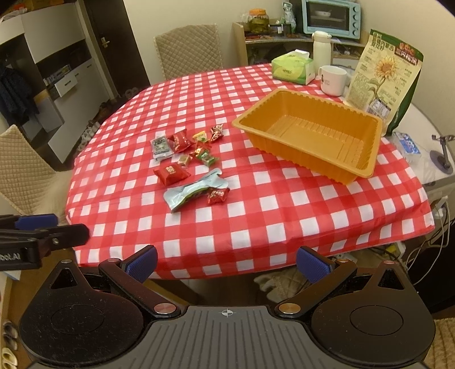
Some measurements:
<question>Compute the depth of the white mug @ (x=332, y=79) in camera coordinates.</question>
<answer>~20.5 inches</answer>
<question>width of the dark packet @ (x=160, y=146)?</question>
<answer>~1.7 inches</answer>
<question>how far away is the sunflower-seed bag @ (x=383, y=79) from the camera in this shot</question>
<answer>~14.5 inches</answer>
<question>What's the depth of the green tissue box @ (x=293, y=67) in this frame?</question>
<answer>~23.9 inches</answer>
